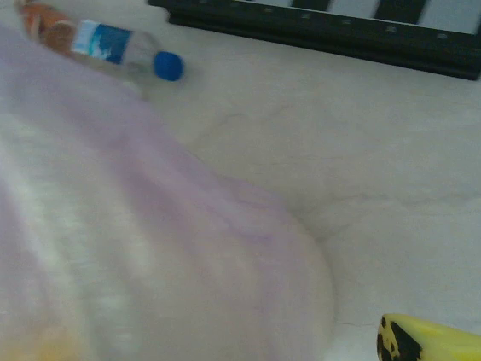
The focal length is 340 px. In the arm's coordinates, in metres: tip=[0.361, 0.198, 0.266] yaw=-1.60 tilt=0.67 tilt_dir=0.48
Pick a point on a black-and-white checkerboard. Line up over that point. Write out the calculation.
Black-and-white checkerboard: pixel (458, 16)
Where the gripper would land: (345, 268)
Offset right in the image ≈ 0.100 m
Offset up in the image ≈ 0.201 m
Image right, in the arm's axes = (cos(yaw), sin(yaw)) = (cos(-1.60), sin(-1.60)) = (-0.029, -1.000)
Image up, in the arm's axes = (-sin(yaw), cos(yaw)) = (1.000, -0.029)
Move = offset right · image right + offset up · image up = 0.100 · (-0.029, -1.000) + 0.201 · (1.000, -0.029) = (0.198, -0.106) m
Goal = tip + move = (0.361, 0.198) + (0.198, -0.106) = (0.559, 0.092) m
Length of the move = √(0.198² + (-0.106)²) = 0.225 m
Lined up to begin with (within 0.02 m)? 0.225 ≥ 0.02, so no
